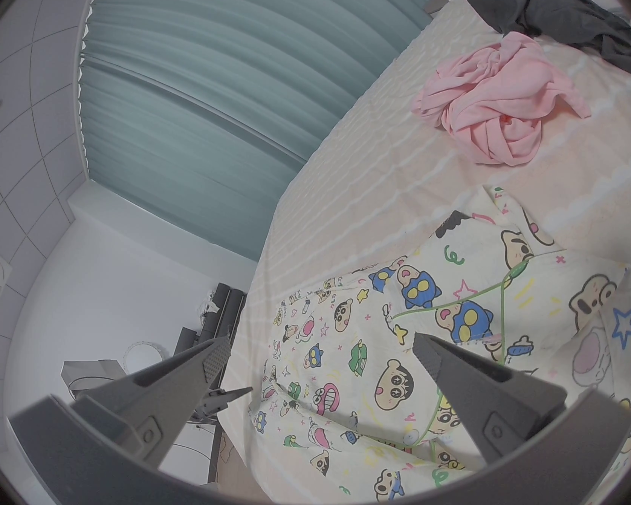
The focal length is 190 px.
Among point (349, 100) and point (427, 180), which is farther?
point (349, 100)

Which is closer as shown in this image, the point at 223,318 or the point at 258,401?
the point at 258,401

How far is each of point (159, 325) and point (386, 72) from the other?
2.939m

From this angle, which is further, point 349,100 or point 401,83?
point 349,100

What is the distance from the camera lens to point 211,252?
2.286 meters

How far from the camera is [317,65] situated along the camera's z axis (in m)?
0.862

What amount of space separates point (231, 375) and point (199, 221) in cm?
187.1

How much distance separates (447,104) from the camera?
0.190m

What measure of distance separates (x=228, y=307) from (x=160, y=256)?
1.030 meters

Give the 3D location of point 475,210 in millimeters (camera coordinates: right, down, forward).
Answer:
(137, -35, 136)

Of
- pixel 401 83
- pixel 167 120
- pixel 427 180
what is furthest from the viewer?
pixel 167 120

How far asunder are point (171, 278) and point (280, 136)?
2034mm

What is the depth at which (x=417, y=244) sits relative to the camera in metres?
0.231

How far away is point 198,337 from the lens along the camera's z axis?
1920 millimetres

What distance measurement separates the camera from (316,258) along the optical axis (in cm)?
48.1

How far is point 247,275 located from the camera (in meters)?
2.459

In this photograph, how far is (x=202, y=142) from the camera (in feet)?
4.215

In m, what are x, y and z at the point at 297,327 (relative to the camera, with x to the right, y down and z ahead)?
(-0.040, 0.164, 0.414)

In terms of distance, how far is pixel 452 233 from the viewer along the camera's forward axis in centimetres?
15.6

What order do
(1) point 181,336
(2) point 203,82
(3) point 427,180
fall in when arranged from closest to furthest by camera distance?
(3) point 427,180, (2) point 203,82, (1) point 181,336

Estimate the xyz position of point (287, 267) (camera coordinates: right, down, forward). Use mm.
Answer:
(-92, 49, 644)

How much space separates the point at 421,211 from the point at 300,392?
0.352 metres

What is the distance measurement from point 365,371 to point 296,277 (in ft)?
1.197
